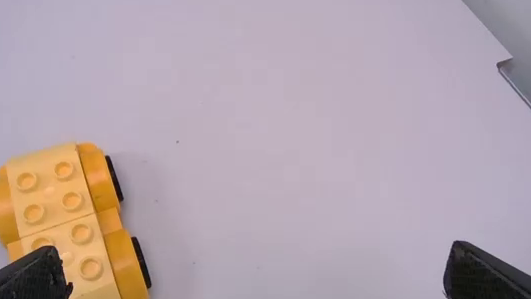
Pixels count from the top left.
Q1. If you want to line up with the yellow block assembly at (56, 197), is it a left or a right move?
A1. Left

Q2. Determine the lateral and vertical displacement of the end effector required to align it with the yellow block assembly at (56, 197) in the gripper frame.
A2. Left 9.1 cm and down 3.6 cm

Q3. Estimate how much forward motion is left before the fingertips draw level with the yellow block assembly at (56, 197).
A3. ~7.5 cm

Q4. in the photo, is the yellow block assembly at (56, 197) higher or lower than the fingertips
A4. Higher

